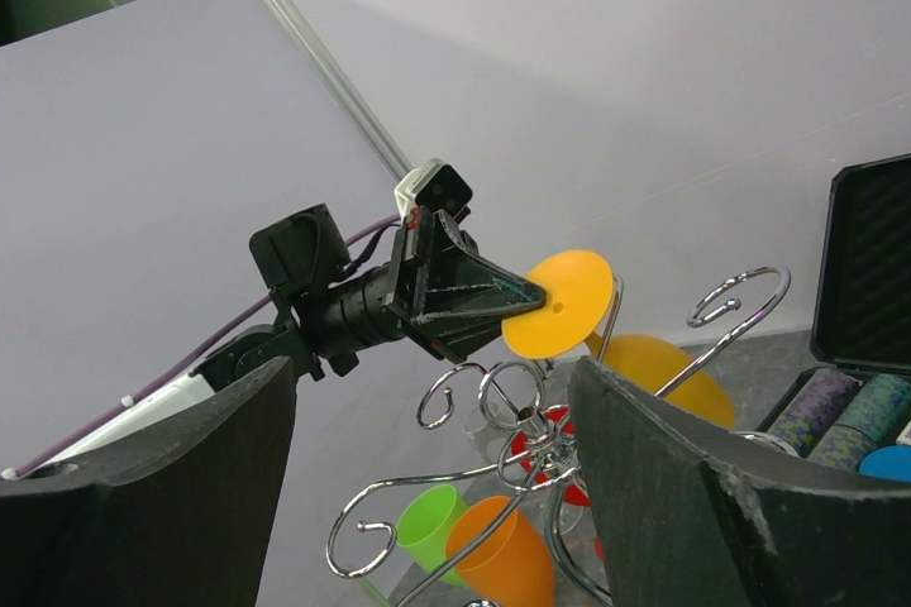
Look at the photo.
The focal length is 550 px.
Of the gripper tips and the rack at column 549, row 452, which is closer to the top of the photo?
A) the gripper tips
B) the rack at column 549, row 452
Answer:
A
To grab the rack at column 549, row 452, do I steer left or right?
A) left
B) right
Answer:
B
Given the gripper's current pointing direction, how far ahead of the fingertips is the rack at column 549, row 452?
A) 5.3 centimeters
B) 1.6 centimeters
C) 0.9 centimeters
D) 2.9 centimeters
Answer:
D
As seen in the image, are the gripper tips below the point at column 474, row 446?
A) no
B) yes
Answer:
A
